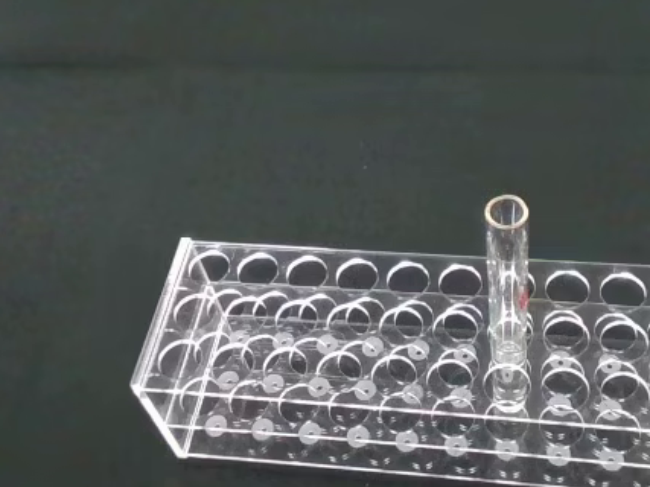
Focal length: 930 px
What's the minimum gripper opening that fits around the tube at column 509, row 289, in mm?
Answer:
16 millimetres
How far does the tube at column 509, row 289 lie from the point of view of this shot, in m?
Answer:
0.374 metres
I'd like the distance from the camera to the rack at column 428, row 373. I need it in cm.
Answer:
44.5 centimetres
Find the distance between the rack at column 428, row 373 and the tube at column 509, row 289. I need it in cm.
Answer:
9.0 centimetres
